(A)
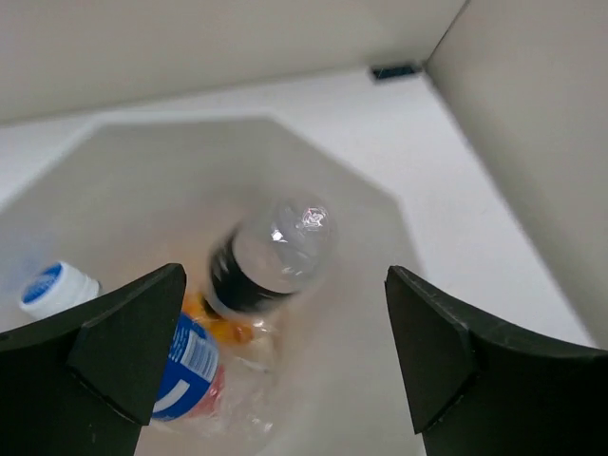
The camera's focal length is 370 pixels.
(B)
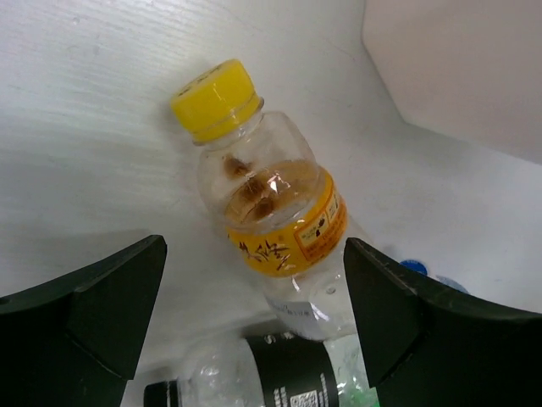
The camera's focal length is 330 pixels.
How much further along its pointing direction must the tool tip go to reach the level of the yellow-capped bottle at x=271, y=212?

about 0.5 centimetres

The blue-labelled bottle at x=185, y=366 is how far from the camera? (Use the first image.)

about 20.8 centimetres

